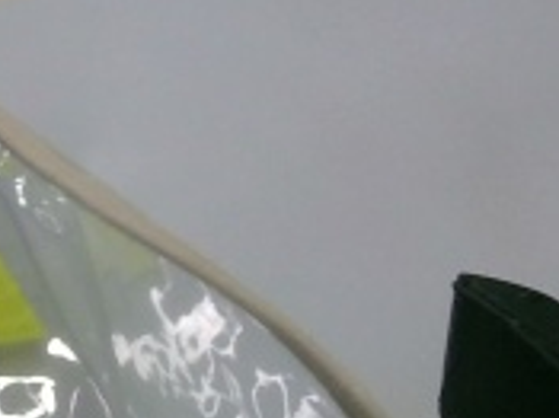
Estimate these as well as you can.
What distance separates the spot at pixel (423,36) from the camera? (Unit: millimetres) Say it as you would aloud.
five hundred fifty-six millimetres
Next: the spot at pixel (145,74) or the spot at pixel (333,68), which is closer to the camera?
the spot at pixel (145,74)
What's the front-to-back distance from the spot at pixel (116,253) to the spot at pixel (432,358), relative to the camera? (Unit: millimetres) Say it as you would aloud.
fifty-seven millimetres
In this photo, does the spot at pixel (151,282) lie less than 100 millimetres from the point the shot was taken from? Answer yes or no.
no
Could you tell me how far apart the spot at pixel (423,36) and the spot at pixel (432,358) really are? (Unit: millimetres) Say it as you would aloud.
two hundred fifty-seven millimetres
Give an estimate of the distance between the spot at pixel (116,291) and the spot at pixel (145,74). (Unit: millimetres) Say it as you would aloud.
one hundred forty-seven millimetres
